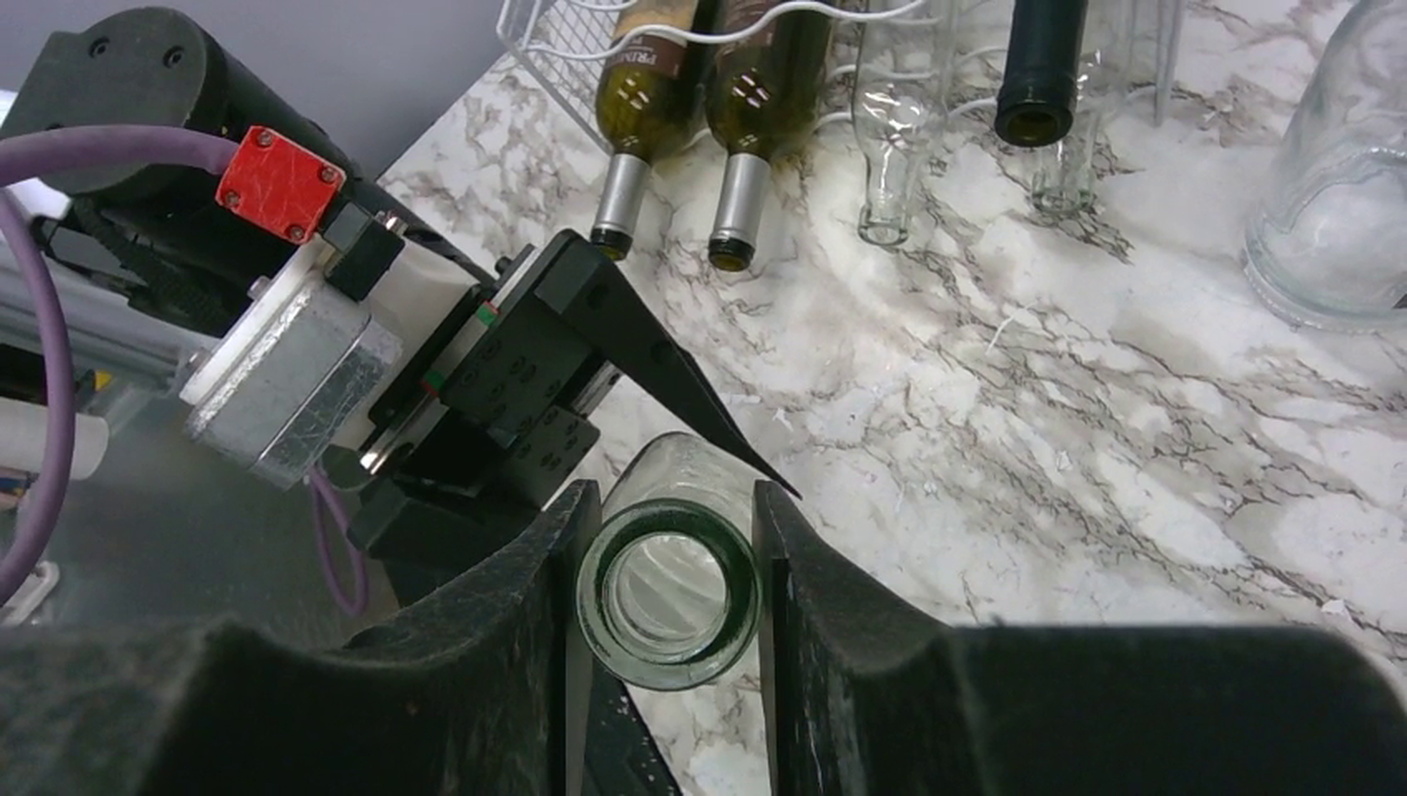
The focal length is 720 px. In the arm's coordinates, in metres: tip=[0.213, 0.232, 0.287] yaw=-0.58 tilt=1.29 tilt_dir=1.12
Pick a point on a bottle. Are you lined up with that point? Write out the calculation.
Bottle: at (769, 67)
Going straight down, the gripper lands at: (913, 615)
Offset right in the image ≈ -0.038 m
Offset up in the image ≈ 0.323 m
Image right, in the arm's axes = (cos(yaw), sin(yaw)) = (cos(-0.58), sin(-0.58)) = (0.836, -0.548)
Image up, in the arm's axes = (-sin(yaw), cos(yaw)) = (0.548, 0.836)
Move = offset right × image right + offset up × image up = -0.038 × (0.836, -0.548) + 0.323 × (0.548, 0.836) = (0.145, 0.291) m
New position = tip + move = (0.213, 0.232) + (0.145, 0.291) = (0.358, 0.523) m
Distance to move = √(0.145² + 0.291²) = 0.325 m
Lined up (within 0.02 m)? 0.325 ≥ 0.02, so no
